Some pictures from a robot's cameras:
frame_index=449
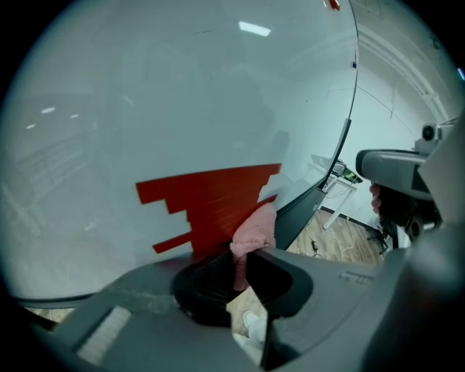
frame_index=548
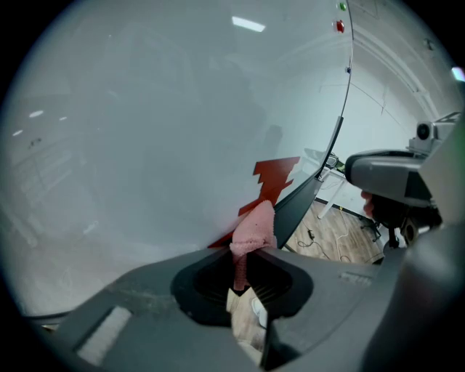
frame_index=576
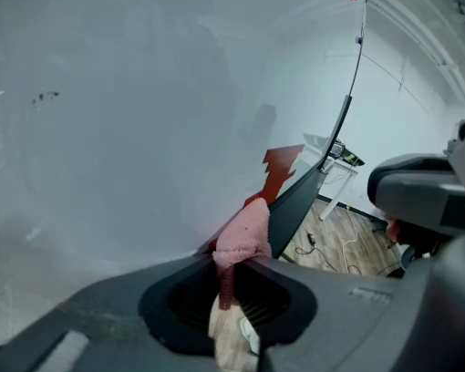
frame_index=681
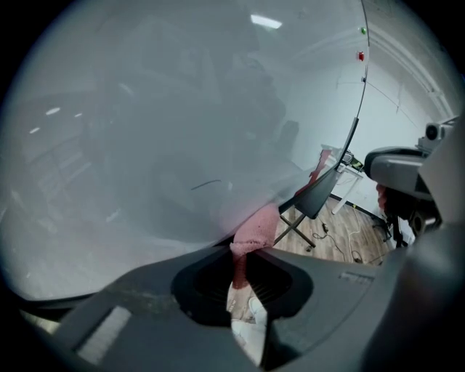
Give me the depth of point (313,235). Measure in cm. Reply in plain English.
Estimated at 104.3 centimetres.
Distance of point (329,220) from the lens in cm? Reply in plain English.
124.9 centimetres from the camera.
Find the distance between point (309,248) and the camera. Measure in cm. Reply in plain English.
Somewhere near 89.6 centimetres.
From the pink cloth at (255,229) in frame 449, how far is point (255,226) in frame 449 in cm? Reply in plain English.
My estimate is 0.2 centimetres.
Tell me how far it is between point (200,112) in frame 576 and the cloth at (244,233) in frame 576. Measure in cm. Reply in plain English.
It comes to 8.8 centimetres.
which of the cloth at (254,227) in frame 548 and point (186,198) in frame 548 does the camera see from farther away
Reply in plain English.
My answer is the cloth at (254,227) in frame 548.
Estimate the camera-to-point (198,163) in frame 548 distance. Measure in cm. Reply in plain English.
About 6.6 centimetres from the camera.
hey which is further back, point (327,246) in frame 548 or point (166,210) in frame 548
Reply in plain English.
Point (327,246) in frame 548, I'd say.
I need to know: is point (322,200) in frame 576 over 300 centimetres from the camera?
no
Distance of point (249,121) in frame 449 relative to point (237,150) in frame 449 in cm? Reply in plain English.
Roughly 2.2 centimetres.
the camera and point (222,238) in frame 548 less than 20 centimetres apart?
yes
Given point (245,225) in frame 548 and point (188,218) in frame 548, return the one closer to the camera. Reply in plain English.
Closer: point (188,218) in frame 548
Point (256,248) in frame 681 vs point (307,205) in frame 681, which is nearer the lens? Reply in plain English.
Point (256,248) in frame 681 is closer to the camera.
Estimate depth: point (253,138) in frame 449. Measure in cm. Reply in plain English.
I'd say 8.0 centimetres.
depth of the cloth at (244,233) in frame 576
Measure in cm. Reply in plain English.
It's roughly 10.4 centimetres from the lens.
